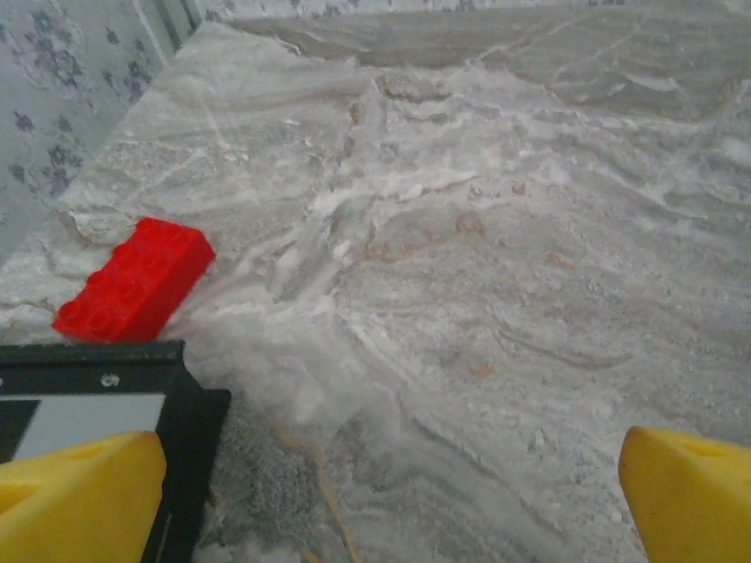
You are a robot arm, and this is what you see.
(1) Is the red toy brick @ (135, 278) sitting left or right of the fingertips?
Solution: Left
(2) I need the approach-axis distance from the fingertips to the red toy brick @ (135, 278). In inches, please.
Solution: About 4.0 inches
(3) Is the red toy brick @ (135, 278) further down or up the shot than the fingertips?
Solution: Up
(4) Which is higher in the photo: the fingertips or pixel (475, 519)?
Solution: The fingertips
